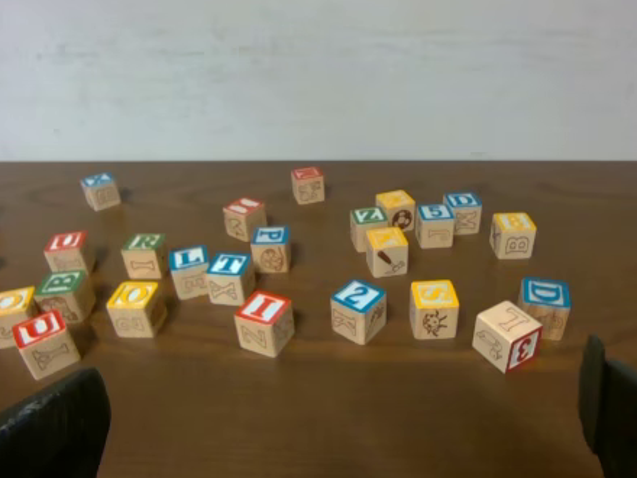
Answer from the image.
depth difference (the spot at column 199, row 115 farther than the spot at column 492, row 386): 32 centimetres.
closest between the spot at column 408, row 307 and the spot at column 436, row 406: The spot at column 436, row 406.
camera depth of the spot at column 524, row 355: 30 centimetres.
